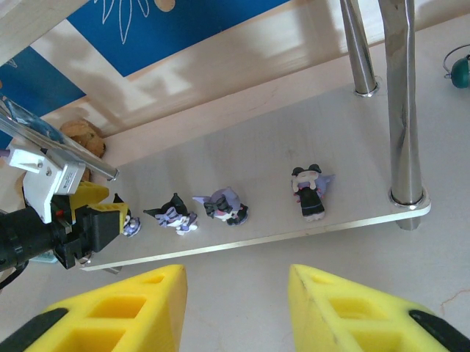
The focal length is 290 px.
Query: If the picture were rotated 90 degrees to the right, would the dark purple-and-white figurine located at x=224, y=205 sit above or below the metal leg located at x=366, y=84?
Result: above
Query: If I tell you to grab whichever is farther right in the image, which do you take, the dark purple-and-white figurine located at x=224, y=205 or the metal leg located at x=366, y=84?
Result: the metal leg
